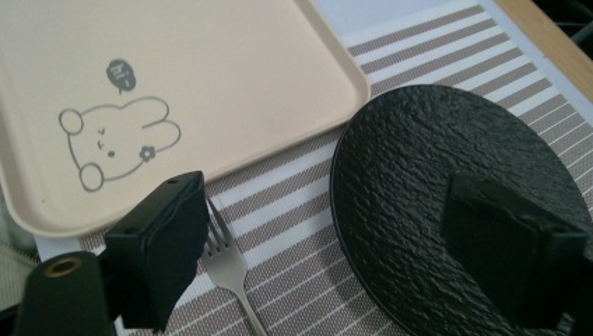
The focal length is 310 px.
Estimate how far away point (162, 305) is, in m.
0.070
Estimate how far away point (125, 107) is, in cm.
22.8
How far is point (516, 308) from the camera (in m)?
0.069
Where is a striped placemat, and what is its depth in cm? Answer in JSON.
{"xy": [444, 45], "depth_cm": 32.2}
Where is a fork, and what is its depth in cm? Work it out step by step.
Position in the image: (223, 261)
Opposite edges: (211, 278), (245, 262)
Size in the image = sqrt((245 - 211)**2 + (278 - 262)**2) = 38 px
Physical size ~ 2.3 cm
Depth = focal length * physical size / size in the image = 310 * 2.3 / 38 = 18.8 cm
